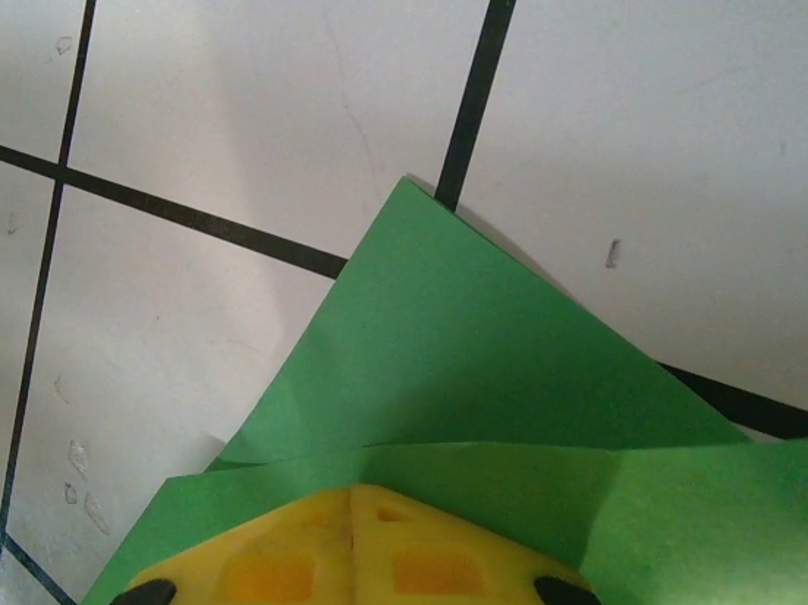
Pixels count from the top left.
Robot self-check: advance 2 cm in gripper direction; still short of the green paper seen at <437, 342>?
No
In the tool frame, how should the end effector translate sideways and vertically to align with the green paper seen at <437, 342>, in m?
Right: 0.013 m, then up: 0.029 m
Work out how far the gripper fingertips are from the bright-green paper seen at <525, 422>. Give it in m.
0.033 m
